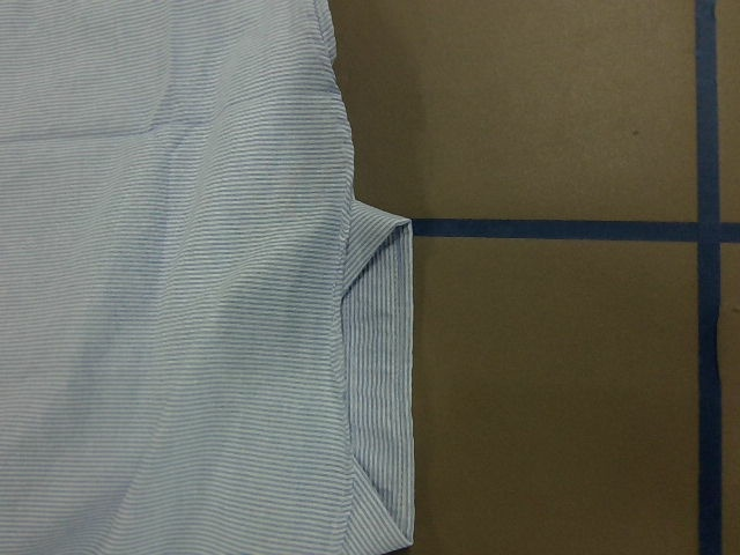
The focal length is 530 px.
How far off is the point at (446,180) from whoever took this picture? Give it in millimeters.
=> 291
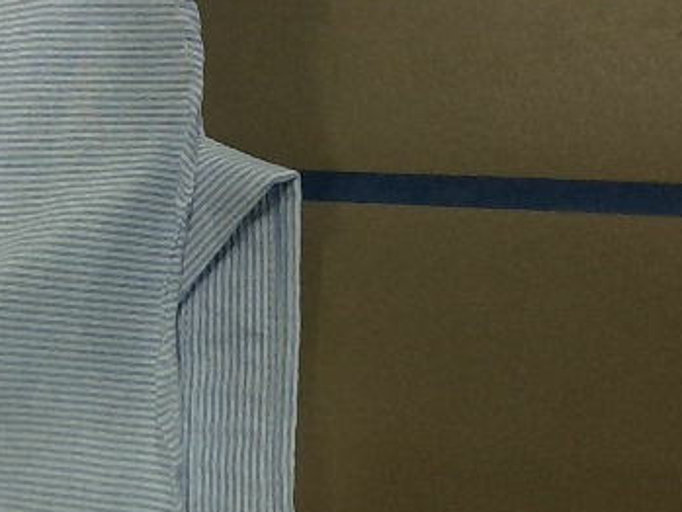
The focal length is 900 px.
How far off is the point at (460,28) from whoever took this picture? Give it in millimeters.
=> 292
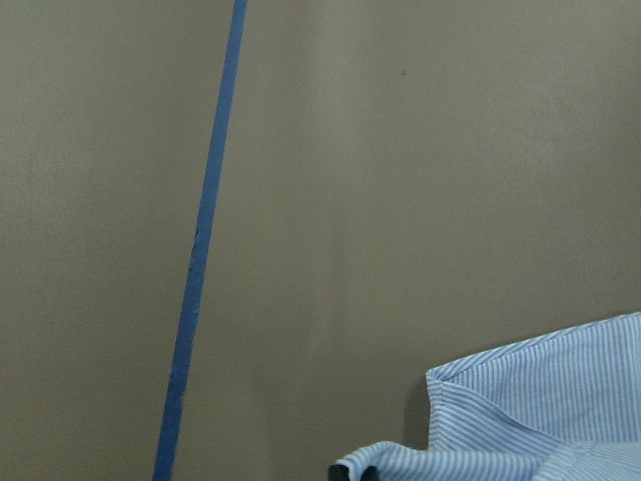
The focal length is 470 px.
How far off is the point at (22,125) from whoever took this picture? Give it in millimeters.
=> 316
